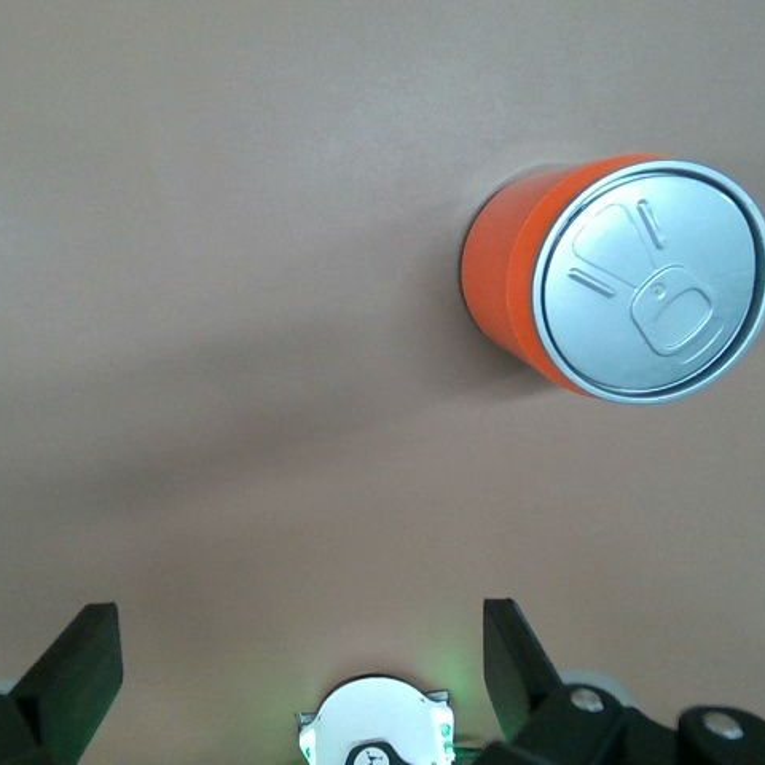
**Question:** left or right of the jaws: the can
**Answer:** Right.

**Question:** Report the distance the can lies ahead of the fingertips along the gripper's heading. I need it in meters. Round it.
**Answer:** Around 0.26 m.

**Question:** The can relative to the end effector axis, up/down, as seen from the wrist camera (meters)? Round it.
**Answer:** 0.11 m up.

